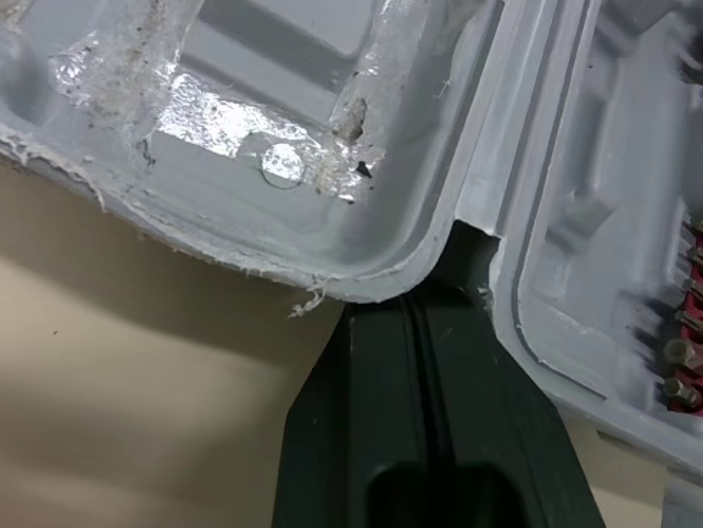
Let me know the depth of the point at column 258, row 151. 9.4 centimetres
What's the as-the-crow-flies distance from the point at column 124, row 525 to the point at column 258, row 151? 6.2 centimetres
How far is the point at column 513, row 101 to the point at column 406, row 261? 3.8 centimetres
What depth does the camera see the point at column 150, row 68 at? 8.8 centimetres
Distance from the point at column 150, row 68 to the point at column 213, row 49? 1.1 centimetres
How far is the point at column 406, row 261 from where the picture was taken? 8.2 centimetres
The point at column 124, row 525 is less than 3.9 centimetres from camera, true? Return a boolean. False
